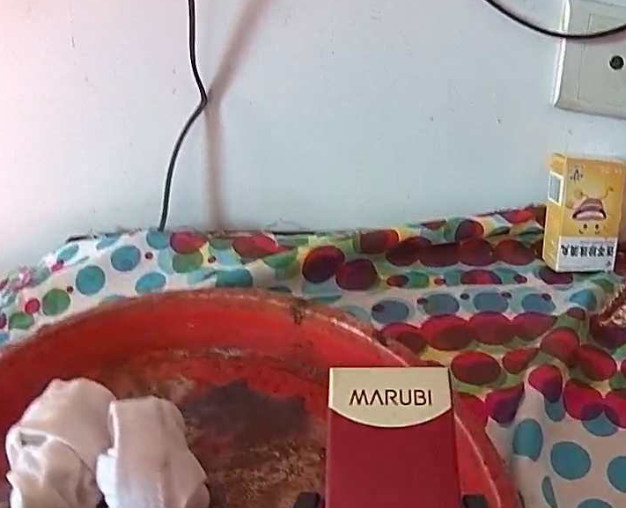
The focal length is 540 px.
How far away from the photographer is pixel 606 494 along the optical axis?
0.220 metres

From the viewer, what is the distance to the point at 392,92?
0.374m

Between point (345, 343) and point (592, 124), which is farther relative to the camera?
point (592, 124)

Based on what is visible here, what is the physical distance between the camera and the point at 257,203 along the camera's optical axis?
0.439m

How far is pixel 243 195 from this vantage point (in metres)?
0.437

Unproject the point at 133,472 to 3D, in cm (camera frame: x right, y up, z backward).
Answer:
(-7.8, -8.7, -20.4)

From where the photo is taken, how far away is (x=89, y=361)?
0.312 meters

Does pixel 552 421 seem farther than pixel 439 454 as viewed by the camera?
Yes

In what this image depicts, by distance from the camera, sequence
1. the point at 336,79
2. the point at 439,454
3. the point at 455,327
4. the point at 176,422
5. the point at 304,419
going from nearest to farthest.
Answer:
the point at 439,454 → the point at 176,422 → the point at 304,419 → the point at 455,327 → the point at 336,79

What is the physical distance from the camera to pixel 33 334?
29.7cm

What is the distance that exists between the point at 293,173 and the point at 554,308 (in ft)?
0.714

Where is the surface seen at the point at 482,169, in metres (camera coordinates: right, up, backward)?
(0.124, 0.067, -0.392)

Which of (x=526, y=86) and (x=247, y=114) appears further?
(x=247, y=114)

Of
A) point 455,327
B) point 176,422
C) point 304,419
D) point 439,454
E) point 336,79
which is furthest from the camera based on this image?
point 336,79

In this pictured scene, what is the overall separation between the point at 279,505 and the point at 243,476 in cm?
2.5

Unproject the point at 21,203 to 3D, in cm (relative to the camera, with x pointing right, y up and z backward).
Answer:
(-28.2, 6.1, -47.1)

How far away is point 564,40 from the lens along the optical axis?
0.322m

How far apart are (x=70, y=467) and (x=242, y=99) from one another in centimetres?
27.9

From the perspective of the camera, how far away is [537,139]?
1.217ft

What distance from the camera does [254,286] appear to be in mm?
352

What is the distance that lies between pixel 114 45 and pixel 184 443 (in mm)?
306

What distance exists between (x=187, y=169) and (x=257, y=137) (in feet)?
0.213

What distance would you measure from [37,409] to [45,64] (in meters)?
0.294
